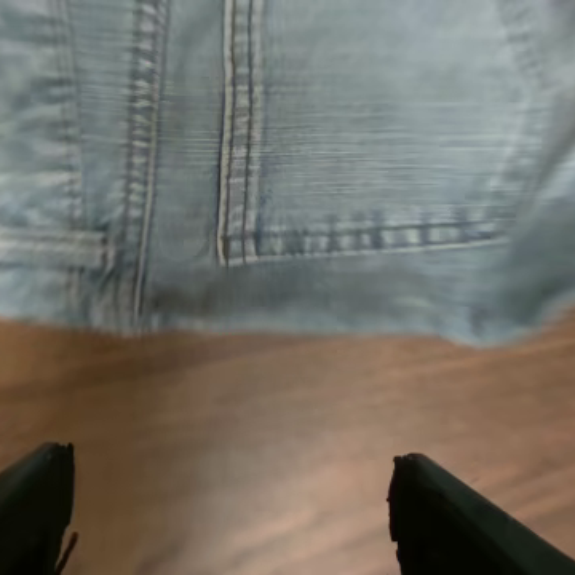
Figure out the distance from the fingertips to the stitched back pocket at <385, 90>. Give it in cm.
The stitched back pocket at <385, 90> is 15.8cm away.
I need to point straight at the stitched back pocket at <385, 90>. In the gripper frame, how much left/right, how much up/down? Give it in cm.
Move 5.7cm right and 5.4cm up.
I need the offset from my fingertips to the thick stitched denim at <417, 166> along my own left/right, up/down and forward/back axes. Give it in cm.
Should be 7.0cm right, 2.7cm up and 12.9cm forward.
